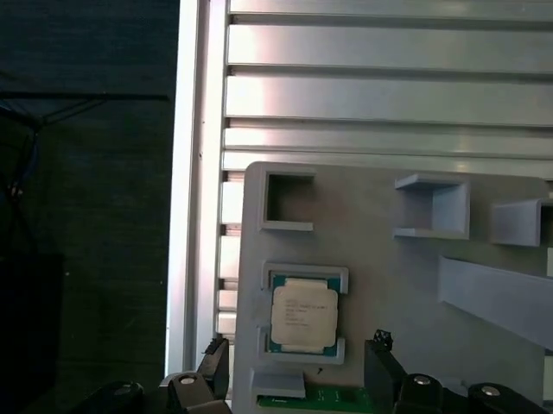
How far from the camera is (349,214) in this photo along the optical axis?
0.24m

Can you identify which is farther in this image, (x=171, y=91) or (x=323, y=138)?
(x=171, y=91)

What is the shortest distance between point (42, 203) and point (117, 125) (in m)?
0.35

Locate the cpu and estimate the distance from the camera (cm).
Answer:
(302, 316), 22.7 cm

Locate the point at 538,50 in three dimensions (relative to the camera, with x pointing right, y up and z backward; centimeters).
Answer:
(19.5, 11.9, -25.1)

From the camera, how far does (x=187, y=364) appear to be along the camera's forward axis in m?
0.25

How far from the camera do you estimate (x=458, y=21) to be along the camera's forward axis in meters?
0.25

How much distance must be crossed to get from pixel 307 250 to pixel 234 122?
110mm

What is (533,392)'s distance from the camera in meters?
0.24

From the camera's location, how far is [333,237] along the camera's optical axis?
0.24m

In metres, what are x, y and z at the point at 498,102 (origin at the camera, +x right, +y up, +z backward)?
(0.165, 0.081, -0.251)

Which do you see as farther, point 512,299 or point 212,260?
point 212,260

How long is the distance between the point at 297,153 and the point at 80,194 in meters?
1.07

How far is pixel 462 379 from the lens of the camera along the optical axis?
239 mm

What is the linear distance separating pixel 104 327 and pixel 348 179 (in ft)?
3.60

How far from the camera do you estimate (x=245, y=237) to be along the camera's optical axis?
0.25m

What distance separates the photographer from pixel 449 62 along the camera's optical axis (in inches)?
9.92

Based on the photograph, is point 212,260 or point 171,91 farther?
point 171,91
